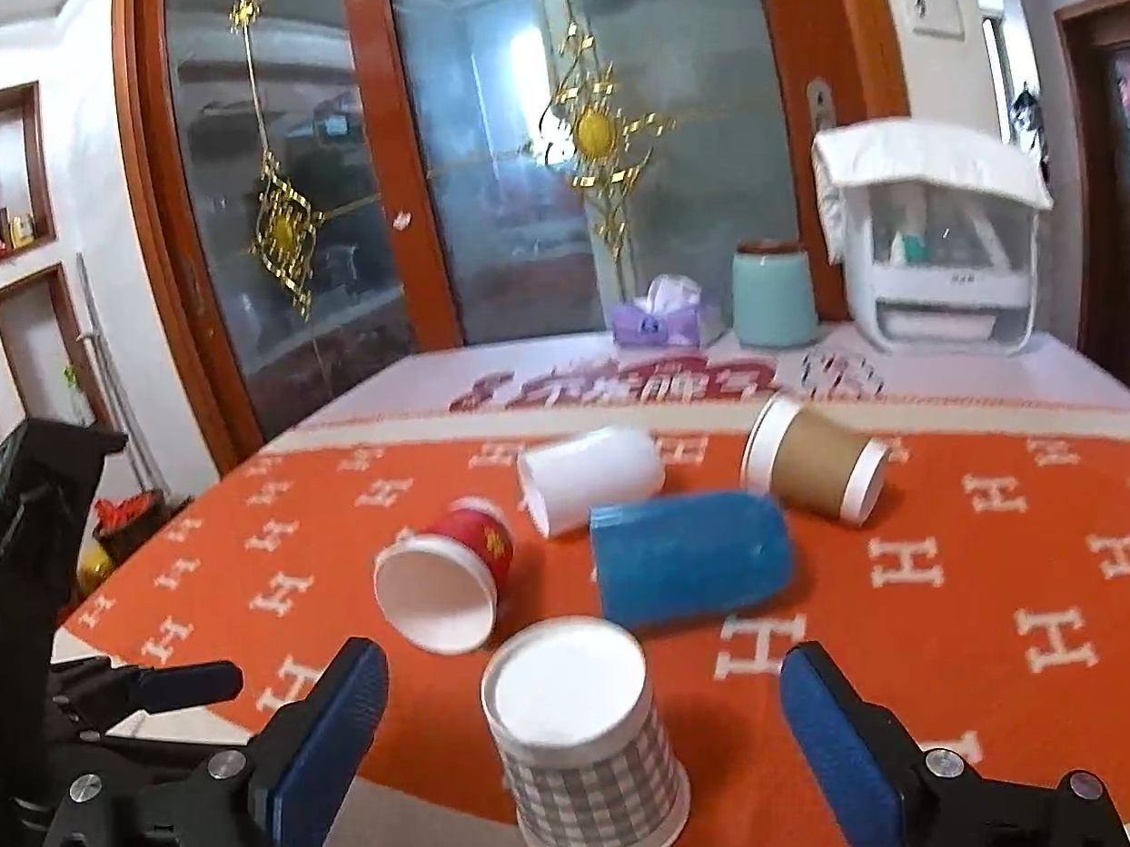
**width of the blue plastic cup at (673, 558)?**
65 mm.

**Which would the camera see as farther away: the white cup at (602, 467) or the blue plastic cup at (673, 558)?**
The white cup.

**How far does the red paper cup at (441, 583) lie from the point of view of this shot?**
304 mm.

